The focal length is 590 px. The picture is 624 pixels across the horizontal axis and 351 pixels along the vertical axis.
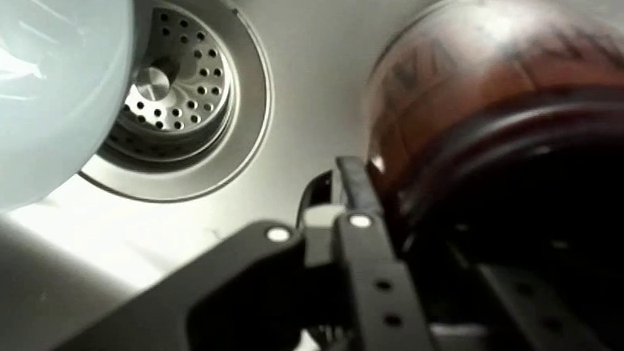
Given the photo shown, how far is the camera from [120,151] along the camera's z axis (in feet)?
0.944

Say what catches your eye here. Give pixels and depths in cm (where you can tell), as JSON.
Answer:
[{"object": "drain", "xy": [174, 87], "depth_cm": 27.2}, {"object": "brown cup", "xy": [478, 71]}]

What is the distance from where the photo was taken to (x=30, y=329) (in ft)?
0.944

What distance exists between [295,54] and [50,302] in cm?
18.2

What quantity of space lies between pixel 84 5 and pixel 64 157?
71mm

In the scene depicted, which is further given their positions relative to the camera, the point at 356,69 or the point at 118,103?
the point at 356,69

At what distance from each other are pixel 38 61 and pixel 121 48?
6.6 centimetres

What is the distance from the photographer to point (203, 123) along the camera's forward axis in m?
0.279

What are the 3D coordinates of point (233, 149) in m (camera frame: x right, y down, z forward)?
(-0.038, -0.013, 0.282)

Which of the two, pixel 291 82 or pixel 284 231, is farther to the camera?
pixel 291 82

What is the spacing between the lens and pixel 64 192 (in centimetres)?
29.8

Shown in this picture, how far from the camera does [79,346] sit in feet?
0.289

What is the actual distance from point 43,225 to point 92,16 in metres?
0.124

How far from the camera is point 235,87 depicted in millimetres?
270

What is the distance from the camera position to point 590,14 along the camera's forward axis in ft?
0.783

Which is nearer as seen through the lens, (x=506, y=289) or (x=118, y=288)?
(x=506, y=289)

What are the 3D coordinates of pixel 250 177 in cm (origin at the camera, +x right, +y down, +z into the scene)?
(-3.1, 0.1, 28.7)

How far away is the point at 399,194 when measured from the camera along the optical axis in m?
0.145
